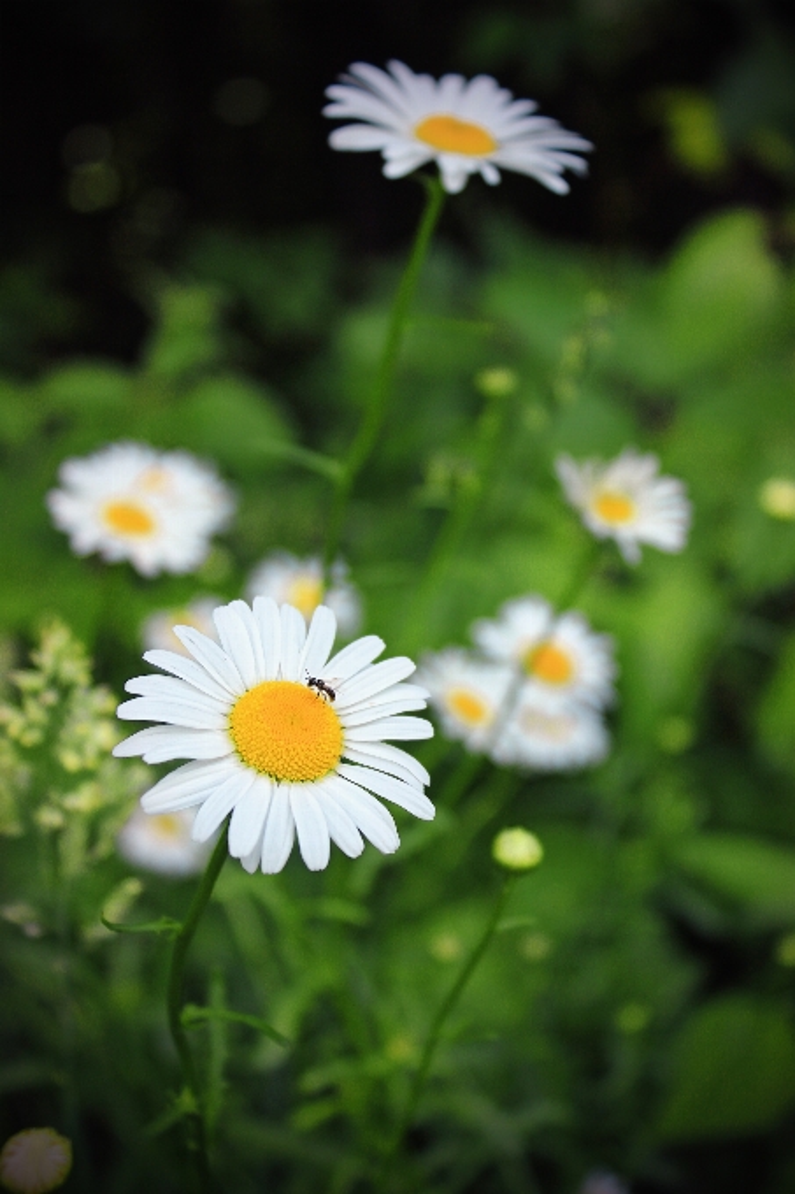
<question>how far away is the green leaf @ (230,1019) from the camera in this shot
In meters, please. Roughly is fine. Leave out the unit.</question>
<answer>0.24</answer>
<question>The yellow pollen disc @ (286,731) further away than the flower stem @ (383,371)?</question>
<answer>No</answer>
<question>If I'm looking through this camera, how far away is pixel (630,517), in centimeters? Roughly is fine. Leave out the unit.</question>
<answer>36</answer>
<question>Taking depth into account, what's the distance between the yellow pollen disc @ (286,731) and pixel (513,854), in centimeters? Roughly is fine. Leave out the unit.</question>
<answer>6</answer>
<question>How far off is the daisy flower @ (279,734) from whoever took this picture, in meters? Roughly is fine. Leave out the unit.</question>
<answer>0.21</answer>
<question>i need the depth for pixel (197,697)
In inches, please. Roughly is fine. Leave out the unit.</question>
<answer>8</answer>
